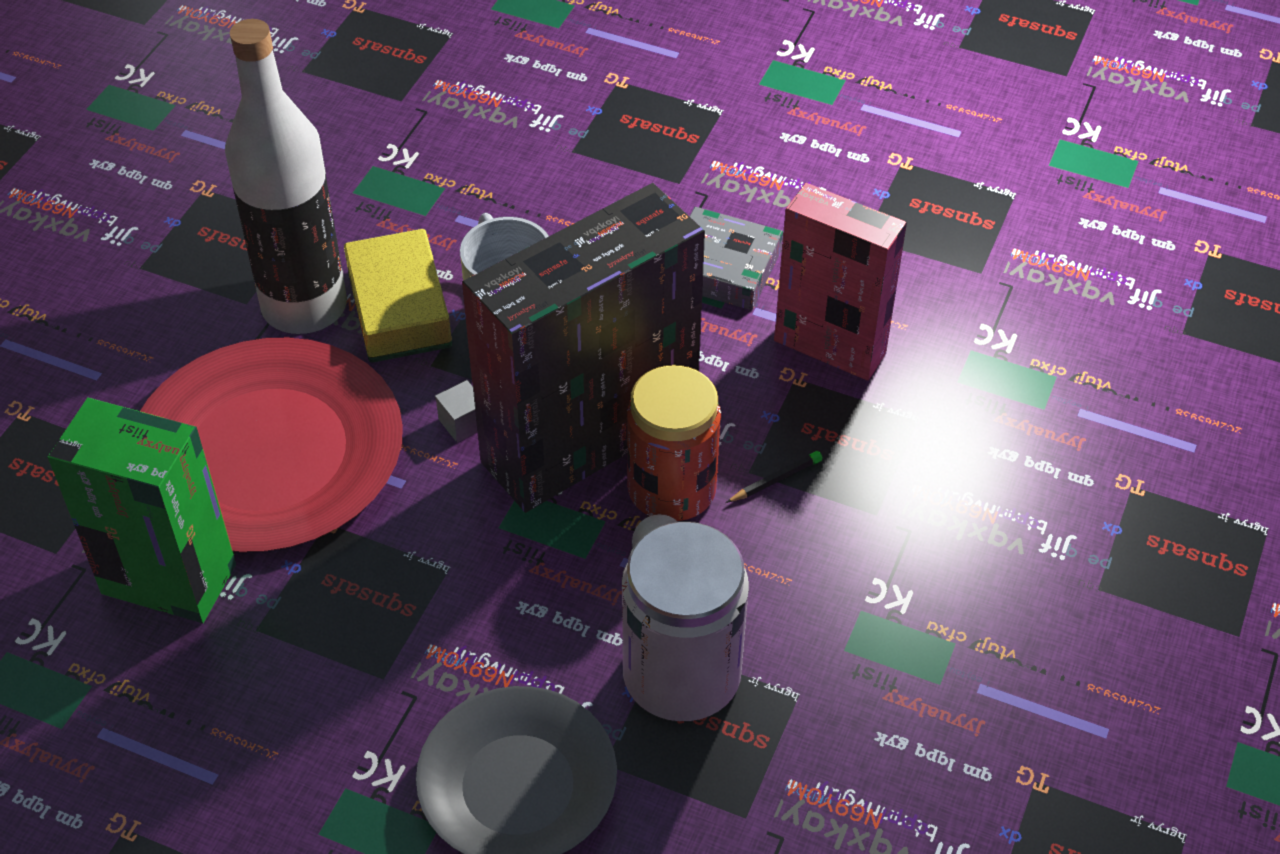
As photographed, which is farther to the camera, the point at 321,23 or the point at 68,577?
the point at 321,23

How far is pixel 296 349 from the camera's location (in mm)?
1603

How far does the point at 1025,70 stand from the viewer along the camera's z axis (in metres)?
1.856

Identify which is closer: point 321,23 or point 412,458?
point 412,458

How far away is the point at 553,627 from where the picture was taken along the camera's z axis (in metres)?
1.443

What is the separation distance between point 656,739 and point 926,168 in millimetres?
663

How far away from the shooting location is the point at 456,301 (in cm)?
165.8

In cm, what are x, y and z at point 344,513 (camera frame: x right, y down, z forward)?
(-23.5, 6.9, 149.3)

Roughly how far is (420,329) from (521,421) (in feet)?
0.699

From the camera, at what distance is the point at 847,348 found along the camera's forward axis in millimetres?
1585

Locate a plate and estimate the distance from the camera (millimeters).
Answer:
(286, 435), 1557 millimeters

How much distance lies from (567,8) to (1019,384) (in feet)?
2.104

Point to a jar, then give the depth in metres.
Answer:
[683,621], 1.287 metres

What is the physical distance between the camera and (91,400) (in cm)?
135.8

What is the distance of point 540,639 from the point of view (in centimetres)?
143.6

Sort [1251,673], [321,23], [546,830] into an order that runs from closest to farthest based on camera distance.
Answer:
[546,830] < [1251,673] < [321,23]

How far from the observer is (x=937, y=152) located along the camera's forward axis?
178.1 cm

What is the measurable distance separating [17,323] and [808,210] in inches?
27.48

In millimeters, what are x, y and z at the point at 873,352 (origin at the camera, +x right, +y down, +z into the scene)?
(196, -63, 1575)
